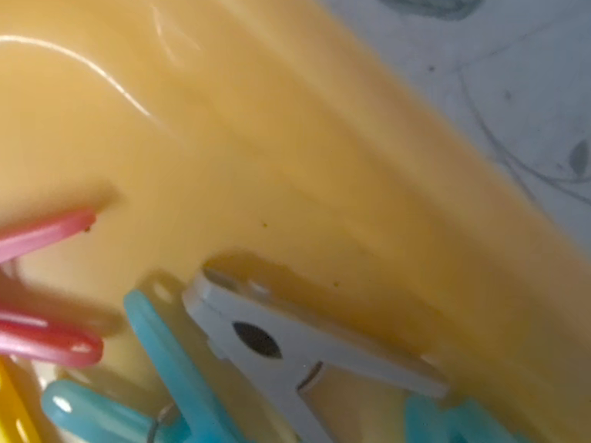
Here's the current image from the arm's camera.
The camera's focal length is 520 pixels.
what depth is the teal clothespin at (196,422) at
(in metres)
It's about 0.111 metres away.

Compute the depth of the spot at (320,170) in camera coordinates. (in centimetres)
Approximately 11.7 centimetres.

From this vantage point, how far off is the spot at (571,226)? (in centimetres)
Approximately 13.7 centimetres.

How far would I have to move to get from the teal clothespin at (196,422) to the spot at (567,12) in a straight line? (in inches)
The distance is about 4.3 inches.

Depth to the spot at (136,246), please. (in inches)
It's 4.3 inches away.

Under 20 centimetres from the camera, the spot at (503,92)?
Yep

